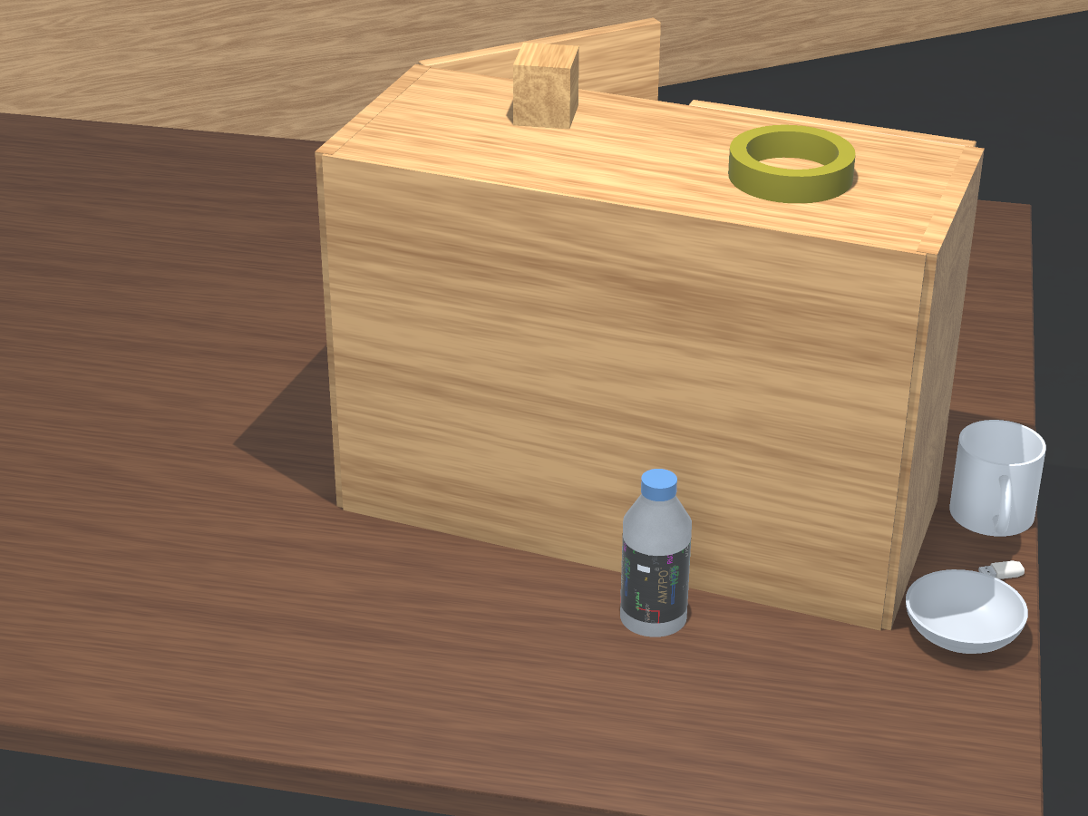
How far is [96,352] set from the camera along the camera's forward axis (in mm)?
2102

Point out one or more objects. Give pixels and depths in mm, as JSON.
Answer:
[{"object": "USB stick", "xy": [1004, 569], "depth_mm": 1760}, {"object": "bottle", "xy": [655, 558], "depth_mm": 1646}]

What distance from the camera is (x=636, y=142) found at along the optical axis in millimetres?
1684

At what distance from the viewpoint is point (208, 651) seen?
5.482 feet

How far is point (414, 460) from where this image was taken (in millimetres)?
1790

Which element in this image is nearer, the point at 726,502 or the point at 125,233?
the point at 726,502

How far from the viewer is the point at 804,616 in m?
1.716

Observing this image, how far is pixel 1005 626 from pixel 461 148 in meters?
0.623

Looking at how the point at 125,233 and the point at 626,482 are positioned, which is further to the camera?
the point at 125,233

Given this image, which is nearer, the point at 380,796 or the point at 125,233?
the point at 380,796

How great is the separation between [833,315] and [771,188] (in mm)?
116

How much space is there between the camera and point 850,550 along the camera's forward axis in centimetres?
166.9

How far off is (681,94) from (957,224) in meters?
3.163

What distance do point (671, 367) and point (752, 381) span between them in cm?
7.0

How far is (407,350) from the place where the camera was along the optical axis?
1730 mm

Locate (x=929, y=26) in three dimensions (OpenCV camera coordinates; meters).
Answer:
(0.987, -0.975, 5.007)

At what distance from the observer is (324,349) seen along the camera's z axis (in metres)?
2.109

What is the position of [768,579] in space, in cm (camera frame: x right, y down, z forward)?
(19.7, 15.1, 171.5)
